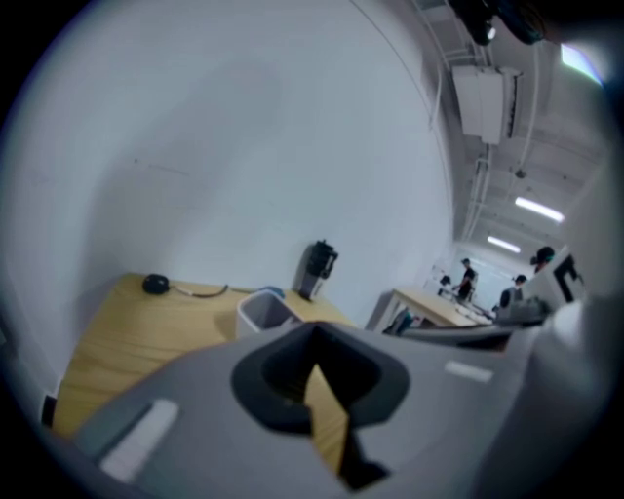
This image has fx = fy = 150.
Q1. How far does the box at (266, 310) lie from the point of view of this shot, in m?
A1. 0.264m.

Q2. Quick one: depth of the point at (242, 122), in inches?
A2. 9.8in.

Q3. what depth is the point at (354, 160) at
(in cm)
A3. 47.2cm.

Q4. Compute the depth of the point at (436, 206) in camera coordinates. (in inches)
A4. 53.7in.

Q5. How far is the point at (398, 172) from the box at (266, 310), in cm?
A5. 86.0cm.

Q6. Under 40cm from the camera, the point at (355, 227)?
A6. No.

